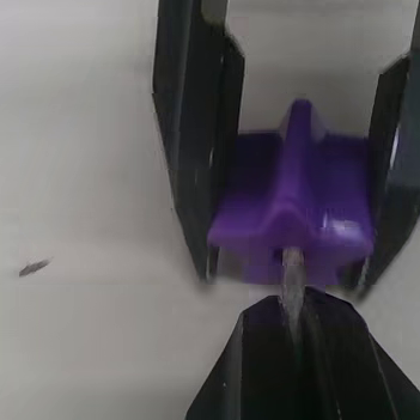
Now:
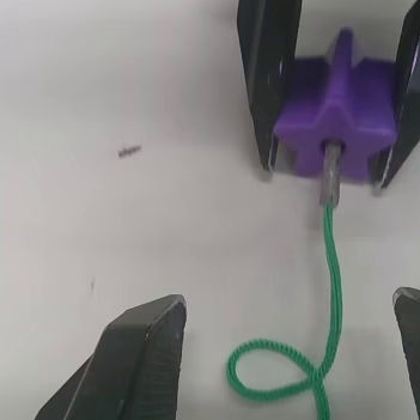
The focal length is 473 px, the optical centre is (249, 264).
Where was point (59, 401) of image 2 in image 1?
on the gripper
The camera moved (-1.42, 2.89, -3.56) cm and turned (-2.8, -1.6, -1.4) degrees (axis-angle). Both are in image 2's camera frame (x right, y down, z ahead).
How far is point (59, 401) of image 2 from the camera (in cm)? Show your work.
Match in image 1: it moves with the camera, so can't triangulate
Depth by eye ≈ 6.6 cm
